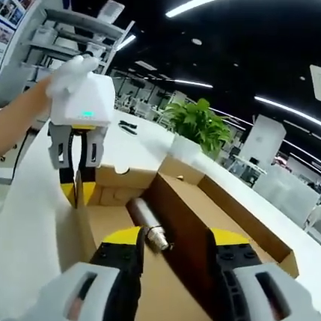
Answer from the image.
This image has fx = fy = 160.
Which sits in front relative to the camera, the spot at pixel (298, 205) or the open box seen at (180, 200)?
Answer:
The open box seen at (180, 200), by the look of it.
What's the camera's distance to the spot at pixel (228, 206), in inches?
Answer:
It's 13.2 inches away.
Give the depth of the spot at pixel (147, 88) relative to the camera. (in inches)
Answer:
199.2 inches.
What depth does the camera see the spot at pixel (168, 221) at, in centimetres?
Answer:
Approximately 26.0 centimetres.
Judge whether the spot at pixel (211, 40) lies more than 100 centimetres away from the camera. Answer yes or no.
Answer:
yes
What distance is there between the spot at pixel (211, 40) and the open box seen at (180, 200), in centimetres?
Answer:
Close to 328.2 centimetres.
